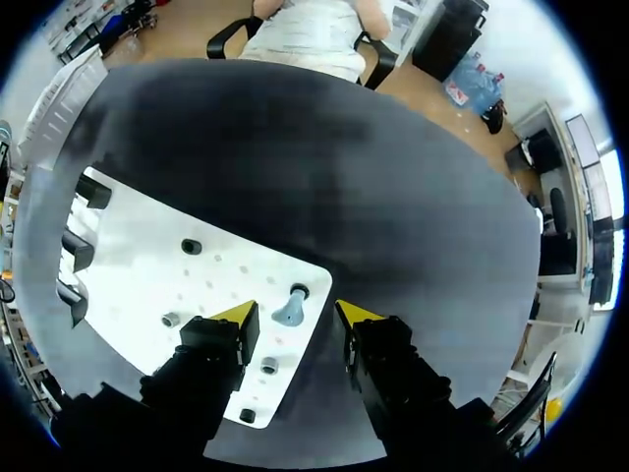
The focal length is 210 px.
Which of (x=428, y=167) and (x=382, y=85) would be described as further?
(x=382, y=85)

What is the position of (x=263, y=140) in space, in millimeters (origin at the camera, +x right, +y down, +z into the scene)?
(-32, -73, 158)

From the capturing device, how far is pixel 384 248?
152 millimetres

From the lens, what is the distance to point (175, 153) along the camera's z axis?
5.96 inches

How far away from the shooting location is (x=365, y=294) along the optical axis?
0.477ft

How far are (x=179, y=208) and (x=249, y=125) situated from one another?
0.091 metres

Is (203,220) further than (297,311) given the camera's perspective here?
Yes

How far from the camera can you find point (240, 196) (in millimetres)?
150

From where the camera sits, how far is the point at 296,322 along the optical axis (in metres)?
0.103

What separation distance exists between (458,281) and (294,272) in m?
0.155

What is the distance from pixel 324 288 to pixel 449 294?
12.2cm

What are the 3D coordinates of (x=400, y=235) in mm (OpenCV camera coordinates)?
(78, 5, 154)

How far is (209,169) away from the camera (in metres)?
0.151

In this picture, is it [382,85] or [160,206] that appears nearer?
[160,206]

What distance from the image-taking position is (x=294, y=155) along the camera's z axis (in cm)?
15.7

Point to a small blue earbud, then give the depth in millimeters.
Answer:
(291, 312), 104 millimeters

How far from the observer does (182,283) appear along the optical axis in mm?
132

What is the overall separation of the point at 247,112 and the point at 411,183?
15.8cm
